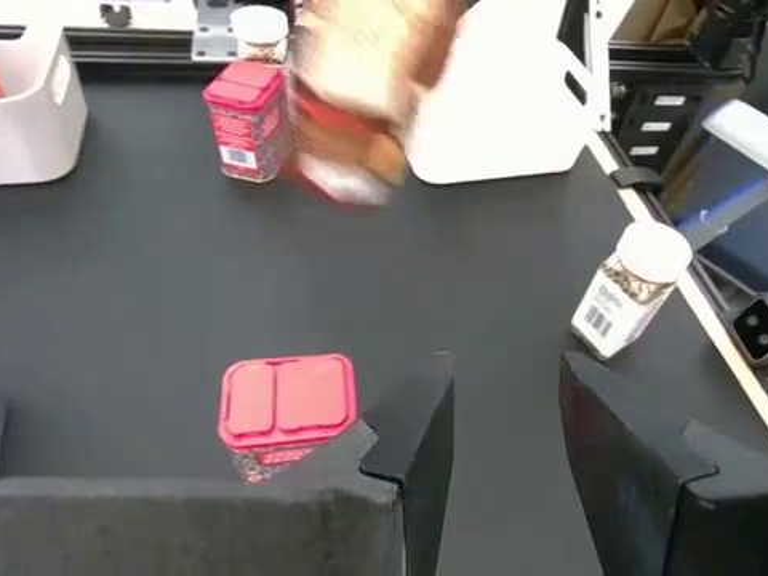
Input: How far is the pink pack located at (284,407) in front of your fingers, counting only the direction they point?
Output: Still 5.1 in.
Input: Quick one: lateral offset from the jaws to the pink pack located at (284,407)?
Output: About 3.9 in to the left.
